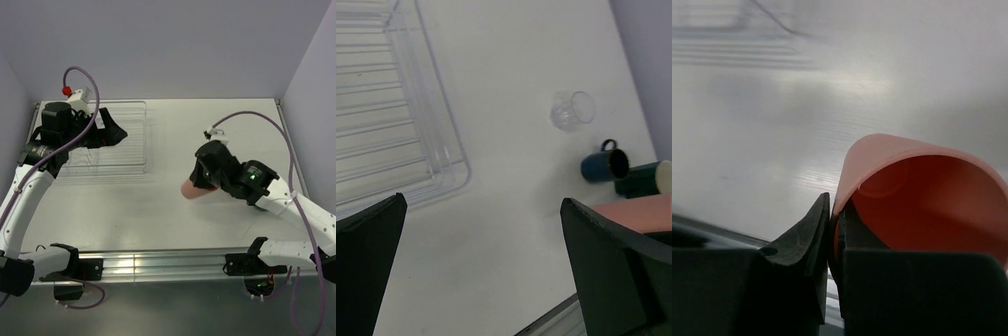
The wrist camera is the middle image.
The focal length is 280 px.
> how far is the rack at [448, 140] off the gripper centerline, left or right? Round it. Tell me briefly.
Just about 7 cm to the left.
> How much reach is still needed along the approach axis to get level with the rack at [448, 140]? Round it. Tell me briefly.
25 cm ahead.
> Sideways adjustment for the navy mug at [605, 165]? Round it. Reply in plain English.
22 cm to the right to line up with the navy mug at [605, 165].
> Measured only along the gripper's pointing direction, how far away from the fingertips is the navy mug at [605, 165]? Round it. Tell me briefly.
26 cm ahead.
